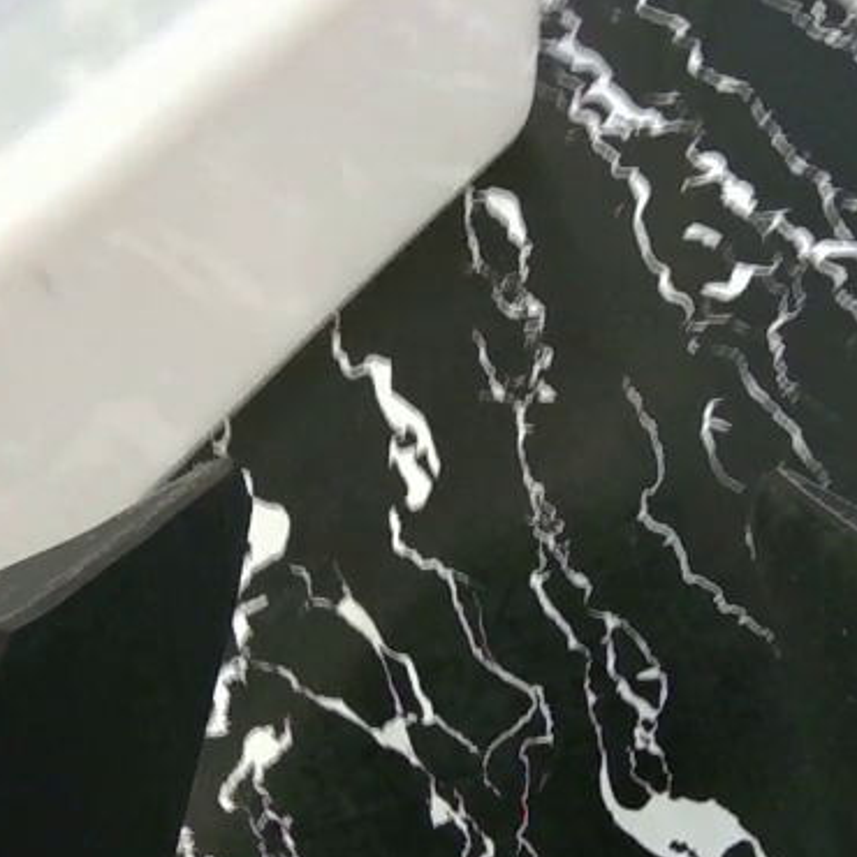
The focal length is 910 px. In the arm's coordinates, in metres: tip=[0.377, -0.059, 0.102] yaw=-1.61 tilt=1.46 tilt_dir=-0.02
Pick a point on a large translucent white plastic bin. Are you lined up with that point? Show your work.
Large translucent white plastic bin: at (116, 82)
Where the gripper would land, going straight down: (550, 658)
Gap right in the image ≈ -0.062 m
Gap up in the image ≈ 0.069 m
Image right, in the arm's axes = (cos(yaw), sin(yaw)) = (cos(-1.61), sin(-1.61)) = (-0.039, -0.999)
Image up, in the arm's axes = (-sin(yaw), cos(yaw)) = (0.999, -0.039)
Move = gap right · image right + gap up · image up = -0.062 · (-0.039, -0.999) + 0.069 · (0.999, -0.039) = (0.071, 0.059) m
Goal = tip + move = (0.377, -0.059) + (0.071, 0.059) = (0.448, 0.000) m
Distance to move = √(0.071² + 0.059²) = 0.092 m
Lined up (within 0.02 m)? 0.092 ≥ 0.02, so no
